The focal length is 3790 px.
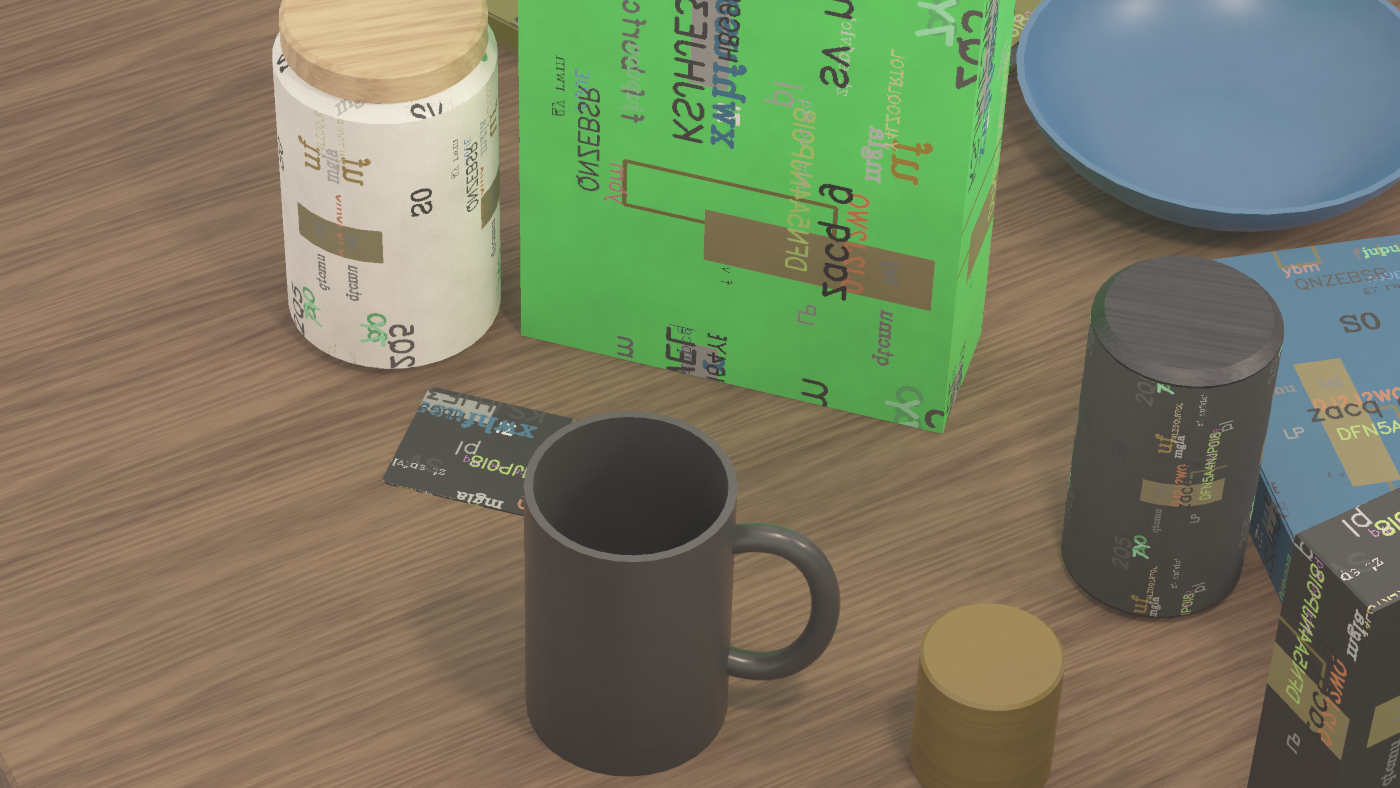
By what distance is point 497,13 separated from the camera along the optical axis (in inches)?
62.19

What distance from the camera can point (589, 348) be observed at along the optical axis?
1452 mm

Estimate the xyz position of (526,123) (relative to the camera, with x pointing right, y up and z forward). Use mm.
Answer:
(-63, 99, 1385)

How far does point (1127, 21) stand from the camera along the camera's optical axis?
5.186 ft

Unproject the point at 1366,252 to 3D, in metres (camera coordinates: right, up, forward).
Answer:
(0.256, 0.054, 1.458)

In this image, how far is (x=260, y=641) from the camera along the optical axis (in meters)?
1.340

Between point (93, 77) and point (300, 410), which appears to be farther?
point (93, 77)

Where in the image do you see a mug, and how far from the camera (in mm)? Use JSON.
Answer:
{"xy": [646, 618], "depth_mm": 1246}

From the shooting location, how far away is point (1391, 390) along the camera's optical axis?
4.601 feet

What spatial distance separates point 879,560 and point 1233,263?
19.3 centimetres

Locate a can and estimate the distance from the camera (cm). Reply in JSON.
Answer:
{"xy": [1170, 435], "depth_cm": 129.2}

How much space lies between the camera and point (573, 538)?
1306 millimetres

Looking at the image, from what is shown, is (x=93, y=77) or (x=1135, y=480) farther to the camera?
(x=93, y=77)

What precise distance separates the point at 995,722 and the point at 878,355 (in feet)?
0.643

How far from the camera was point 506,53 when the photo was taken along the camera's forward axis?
1.585 m

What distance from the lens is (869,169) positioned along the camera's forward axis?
4.426 ft

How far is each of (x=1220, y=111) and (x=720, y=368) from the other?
10.40 inches

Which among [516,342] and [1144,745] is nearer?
[1144,745]

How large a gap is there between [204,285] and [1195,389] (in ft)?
1.354
